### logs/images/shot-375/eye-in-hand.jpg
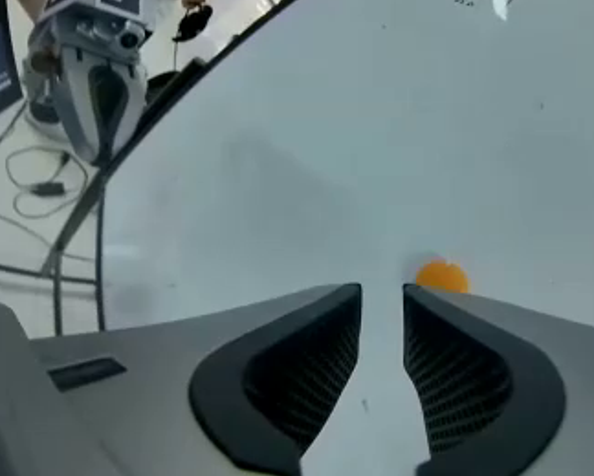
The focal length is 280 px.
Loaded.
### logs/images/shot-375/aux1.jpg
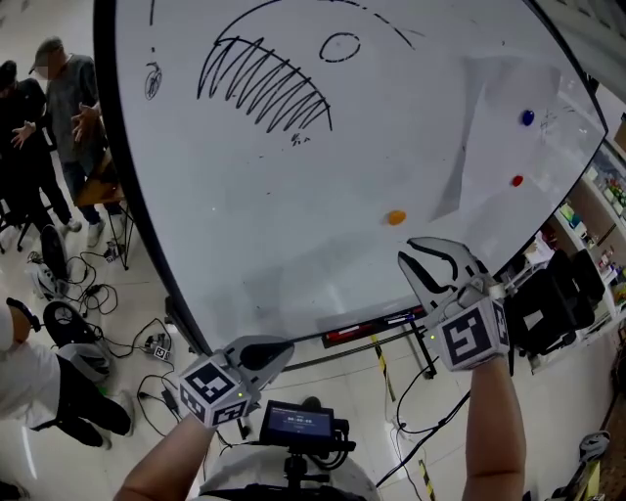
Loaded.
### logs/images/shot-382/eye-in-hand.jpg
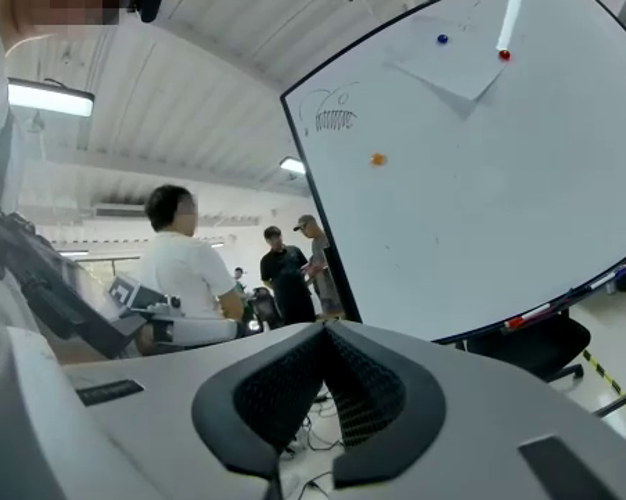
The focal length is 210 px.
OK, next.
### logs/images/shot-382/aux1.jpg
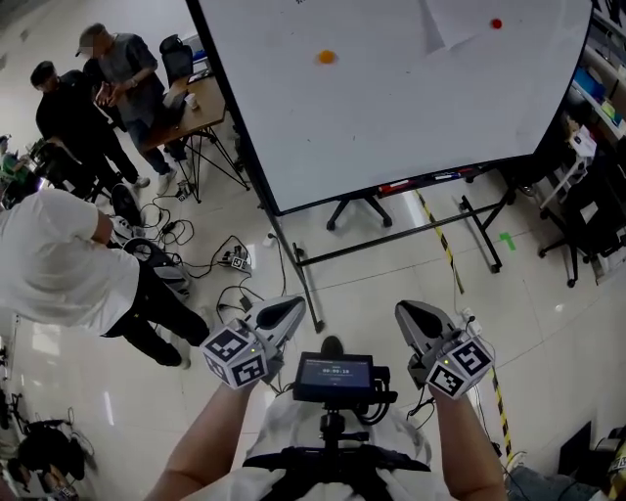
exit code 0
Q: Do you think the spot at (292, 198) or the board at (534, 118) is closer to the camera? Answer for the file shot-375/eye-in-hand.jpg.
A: board at (534, 118)
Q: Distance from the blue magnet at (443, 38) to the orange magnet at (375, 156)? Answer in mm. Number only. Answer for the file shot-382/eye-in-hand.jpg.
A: 450
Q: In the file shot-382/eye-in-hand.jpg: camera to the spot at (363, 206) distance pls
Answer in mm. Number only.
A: 570
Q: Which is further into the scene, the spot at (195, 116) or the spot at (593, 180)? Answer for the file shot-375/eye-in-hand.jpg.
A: spot at (195, 116)
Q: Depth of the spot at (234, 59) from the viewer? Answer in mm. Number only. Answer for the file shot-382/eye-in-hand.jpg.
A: 1278
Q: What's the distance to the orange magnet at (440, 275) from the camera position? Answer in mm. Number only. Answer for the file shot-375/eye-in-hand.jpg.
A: 156
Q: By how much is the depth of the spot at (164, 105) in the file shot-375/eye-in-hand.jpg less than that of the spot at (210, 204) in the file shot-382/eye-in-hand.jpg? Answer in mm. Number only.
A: 3497
